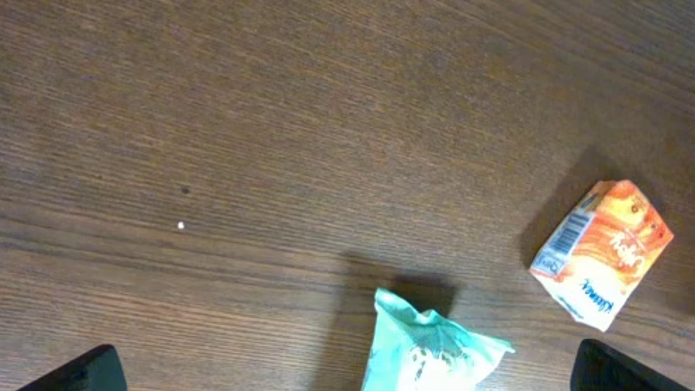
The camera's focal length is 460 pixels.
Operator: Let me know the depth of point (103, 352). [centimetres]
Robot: 8.8 cm
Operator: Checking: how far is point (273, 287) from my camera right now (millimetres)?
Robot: 230 mm
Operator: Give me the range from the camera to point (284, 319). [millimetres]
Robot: 233 mm
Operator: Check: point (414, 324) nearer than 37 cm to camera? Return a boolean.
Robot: true
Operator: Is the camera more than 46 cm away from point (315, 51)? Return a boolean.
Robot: false
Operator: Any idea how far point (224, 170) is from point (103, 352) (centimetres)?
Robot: 13.6 cm
